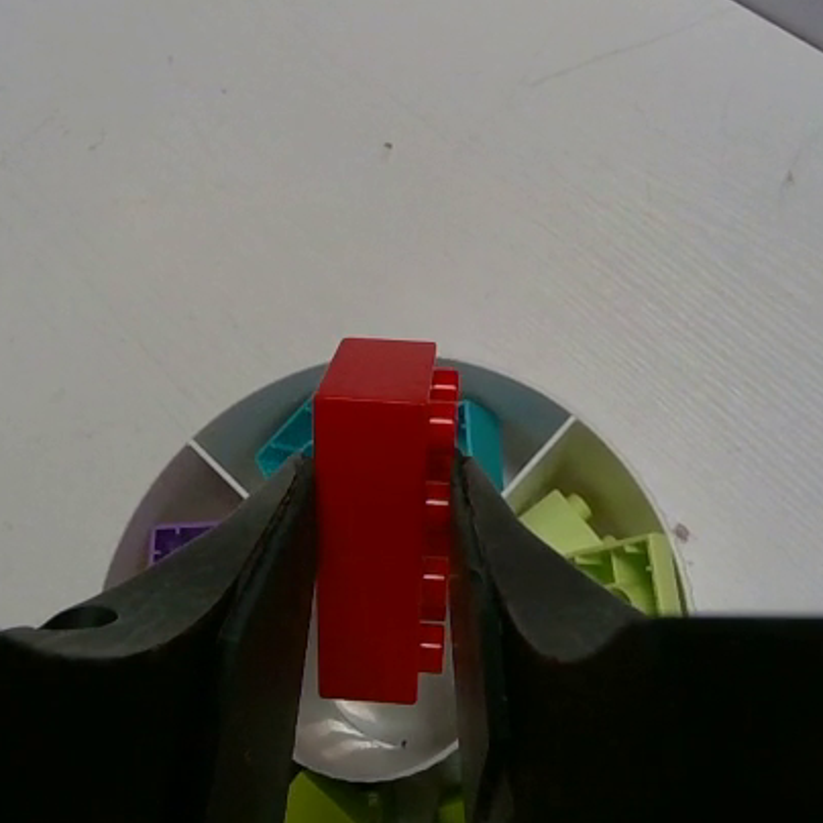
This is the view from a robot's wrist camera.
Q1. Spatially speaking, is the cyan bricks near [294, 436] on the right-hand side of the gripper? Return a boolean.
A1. False

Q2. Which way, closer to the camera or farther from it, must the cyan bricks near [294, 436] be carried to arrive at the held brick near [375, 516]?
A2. Closer.

